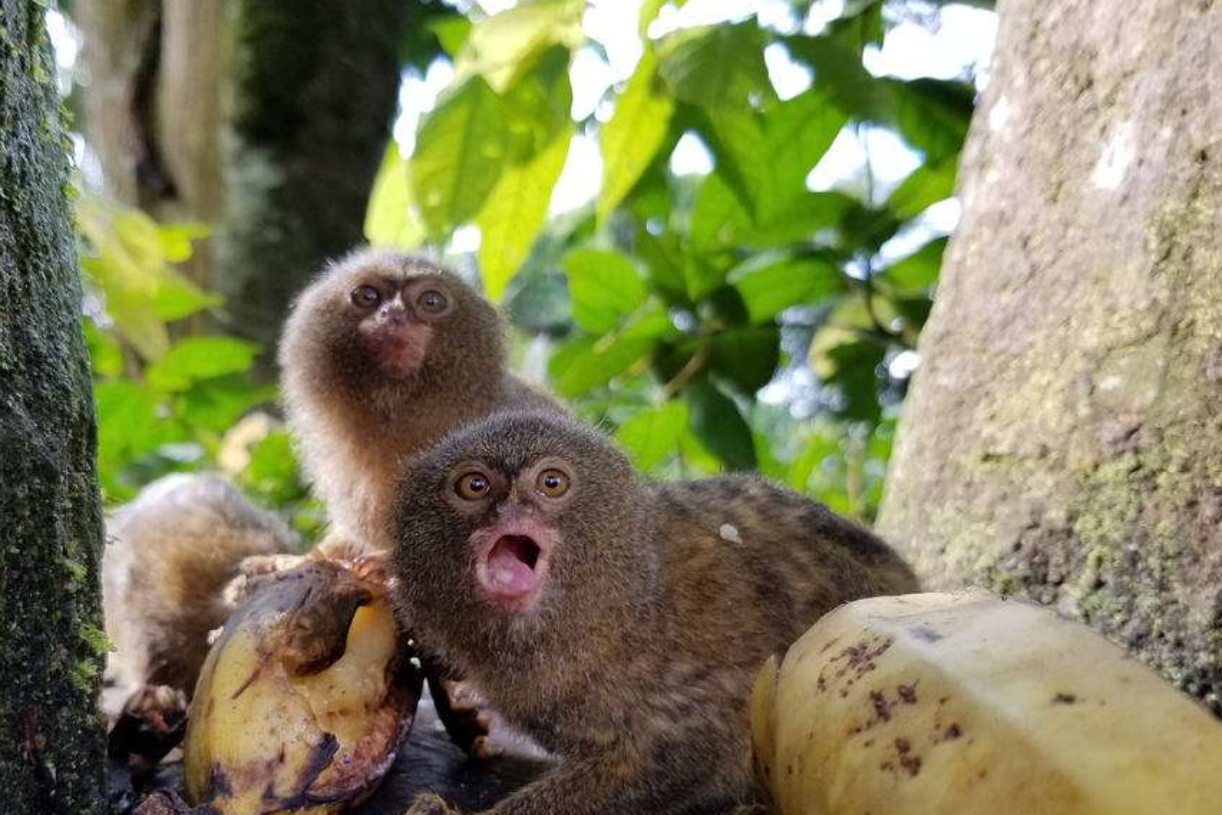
How far does the camera sit from the green leaf at x=527, y=170?
[a] 34.1 centimetres [b] 56.8 centimetres [c] 94.7 centimetres [d] 157.8 centimetres
-> [b]
Say the depth of the peeled banana at x=283, y=721.
[a] 23.3 centimetres [b] 38.3 centimetres [c] 14.2 centimetres
-> [b]
Tell me the distance between the green leaf at x=527, y=170 and the peeled banana at x=283, y=721.
[a] 26.1 centimetres [b] 18.2 centimetres [c] 12.8 centimetres
-> [a]
